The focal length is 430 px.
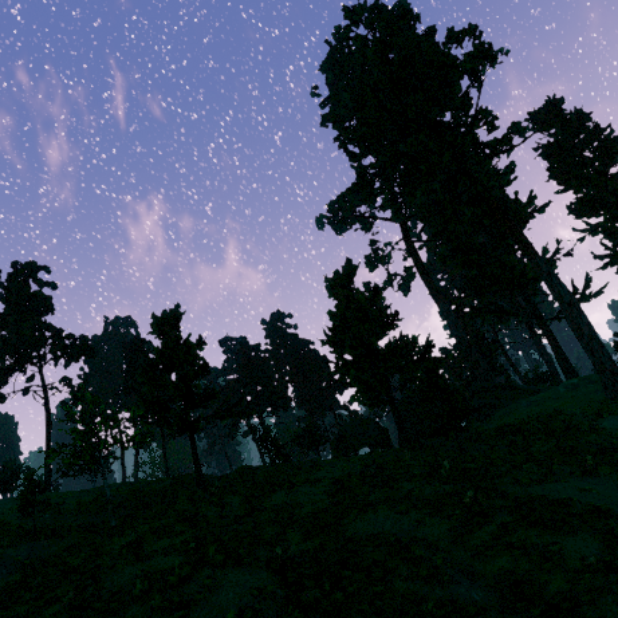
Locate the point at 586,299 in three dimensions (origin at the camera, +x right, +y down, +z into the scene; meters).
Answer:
(32.82, -0.71, 54.99)

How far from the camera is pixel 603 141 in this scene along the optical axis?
64584 millimetres

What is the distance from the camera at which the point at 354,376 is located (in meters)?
31.6

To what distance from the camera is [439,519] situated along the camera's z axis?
568 inches

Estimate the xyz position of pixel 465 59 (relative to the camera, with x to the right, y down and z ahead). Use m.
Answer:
(14.87, -23.90, 45.53)

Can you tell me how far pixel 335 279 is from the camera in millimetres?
38044

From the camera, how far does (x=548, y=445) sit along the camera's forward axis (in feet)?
80.8

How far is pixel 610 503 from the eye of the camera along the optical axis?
1530 centimetres

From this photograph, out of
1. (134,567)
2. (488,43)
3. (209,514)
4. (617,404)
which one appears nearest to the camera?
(134,567)

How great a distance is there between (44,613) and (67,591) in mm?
906

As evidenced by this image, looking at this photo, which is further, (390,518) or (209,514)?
(209,514)

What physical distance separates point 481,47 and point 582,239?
33699mm

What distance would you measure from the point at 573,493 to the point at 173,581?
14110 mm

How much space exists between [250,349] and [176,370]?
37.8 metres

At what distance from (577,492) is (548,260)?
174ft

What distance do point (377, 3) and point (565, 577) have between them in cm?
5475

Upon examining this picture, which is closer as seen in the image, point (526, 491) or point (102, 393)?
point (526, 491)

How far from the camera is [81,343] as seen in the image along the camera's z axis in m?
54.2

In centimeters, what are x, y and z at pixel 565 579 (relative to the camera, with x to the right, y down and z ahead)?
(597, 643, 1019)

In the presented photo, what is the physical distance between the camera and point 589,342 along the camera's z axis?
3389 cm

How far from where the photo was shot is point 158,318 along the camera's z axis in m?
31.2

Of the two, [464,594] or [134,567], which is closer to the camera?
[464,594]

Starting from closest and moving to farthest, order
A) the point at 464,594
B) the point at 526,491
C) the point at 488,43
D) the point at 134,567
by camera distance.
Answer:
the point at 464,594 → the point at 134,567 → the point at 526,491 → the point at 488,43
